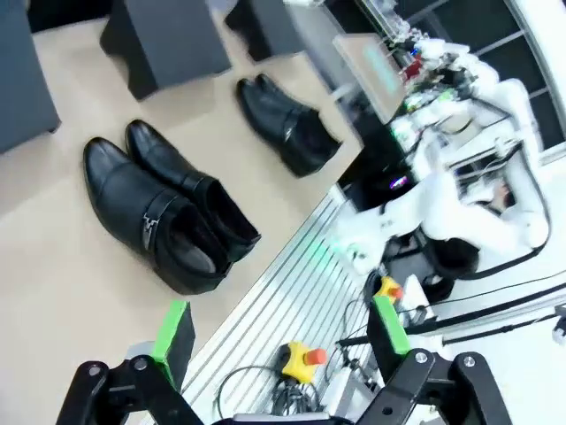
Operator: I need to know: is the point at <271, 130> nearer the camera than the point at <361, 70> is? (yes/no)
Robot: Yes.
Operator: What is the distance between the point at <155, 294> and the point at <273, 404>, measured point to point? (in inches)
Robot: Approx. 16.1 inches.
Operator: Work out how far the point at <547, 191> is from the camera's viewpoint. (in inches)
Robot: Approx. 113.5 inches.
